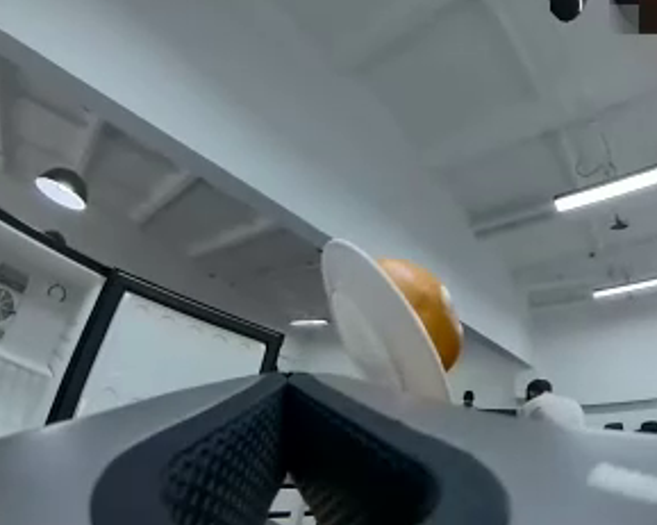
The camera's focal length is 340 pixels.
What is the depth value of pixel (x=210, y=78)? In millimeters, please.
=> Approximately 1778 millimeters.
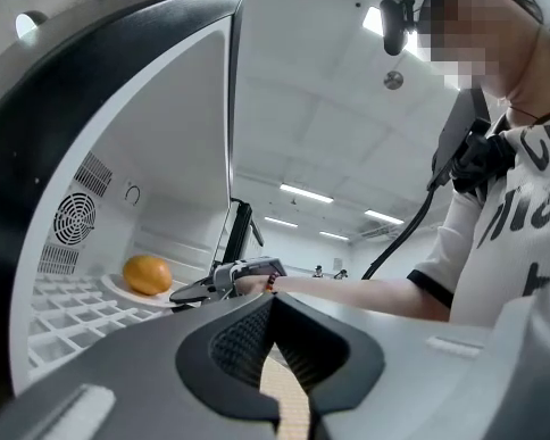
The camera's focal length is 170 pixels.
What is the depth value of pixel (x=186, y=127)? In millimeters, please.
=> Approximately 159 millimeters.
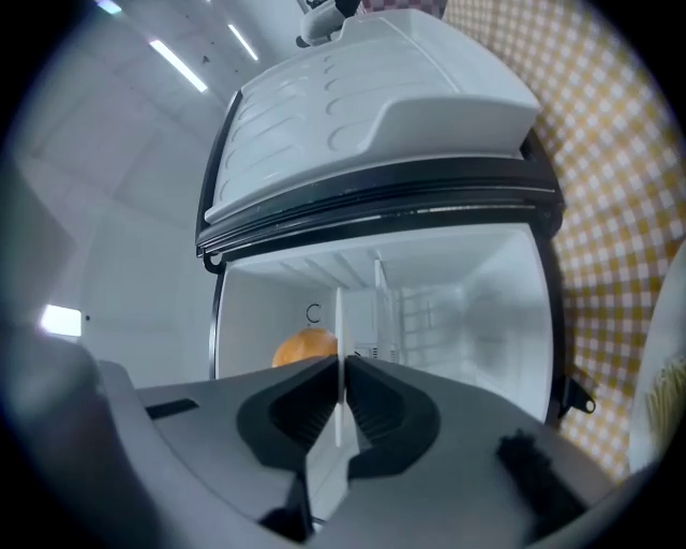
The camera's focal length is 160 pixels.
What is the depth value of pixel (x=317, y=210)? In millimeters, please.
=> Approximately 134 millimeters.
